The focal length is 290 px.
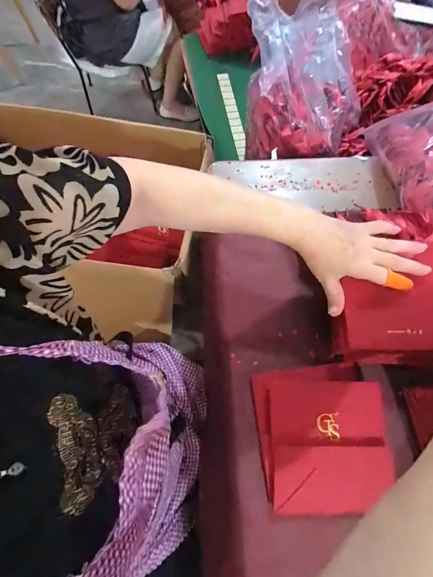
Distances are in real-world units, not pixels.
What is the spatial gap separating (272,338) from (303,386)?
7.6 cm

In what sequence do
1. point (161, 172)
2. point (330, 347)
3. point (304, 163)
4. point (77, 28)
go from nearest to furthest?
point (161, 172), point (330, 347), point (304, 163), point (77, 28)

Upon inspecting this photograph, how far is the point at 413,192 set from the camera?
1.377ft

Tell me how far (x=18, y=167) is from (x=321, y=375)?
1.240 feet

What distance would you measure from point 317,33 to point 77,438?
2.585ft

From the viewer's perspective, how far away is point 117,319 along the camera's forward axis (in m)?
0.556

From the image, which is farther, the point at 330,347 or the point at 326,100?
the point at 326,100

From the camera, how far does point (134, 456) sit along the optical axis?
24.2cm

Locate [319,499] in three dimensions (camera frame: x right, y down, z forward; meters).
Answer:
(0.115, 0.233, 0.322)

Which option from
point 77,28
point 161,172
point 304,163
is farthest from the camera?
point 77,28

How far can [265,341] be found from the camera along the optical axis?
15.88 inches

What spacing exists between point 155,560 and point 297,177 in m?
0.654

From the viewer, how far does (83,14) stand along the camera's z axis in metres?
1.176

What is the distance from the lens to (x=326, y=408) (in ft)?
1.149

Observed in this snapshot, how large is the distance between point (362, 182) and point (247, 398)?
42.5 cm

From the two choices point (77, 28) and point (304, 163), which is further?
point (77, 28)

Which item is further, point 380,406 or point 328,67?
point 328,67

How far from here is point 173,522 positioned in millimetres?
483

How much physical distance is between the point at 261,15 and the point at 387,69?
0.499 m

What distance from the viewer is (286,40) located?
545mm

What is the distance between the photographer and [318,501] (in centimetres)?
32.2

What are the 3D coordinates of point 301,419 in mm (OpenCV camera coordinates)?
(102, 156, 344)

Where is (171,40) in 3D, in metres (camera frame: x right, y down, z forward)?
(-0.206, -1.151, 1.284)
